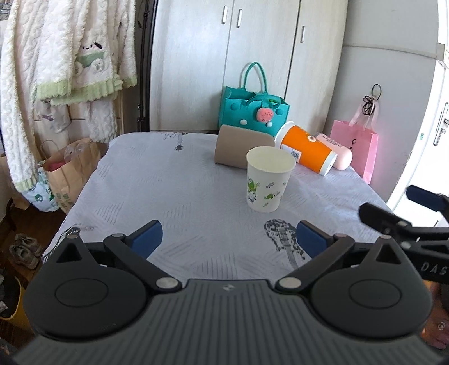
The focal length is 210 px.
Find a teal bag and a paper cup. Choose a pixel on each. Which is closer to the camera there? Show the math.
Teal bag: pixel (240, 105), depth ≈ 81.0 cm
Paper cup: pixel (270, 165), depth ≈ 26.7 cm
Depths: 26.7 < 81.0
Answer: paper cup
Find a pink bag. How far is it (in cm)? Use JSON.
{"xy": [361, 139], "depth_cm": 83.8}
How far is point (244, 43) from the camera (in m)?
0.84
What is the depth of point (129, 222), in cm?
24.0
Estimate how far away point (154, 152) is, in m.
0.40
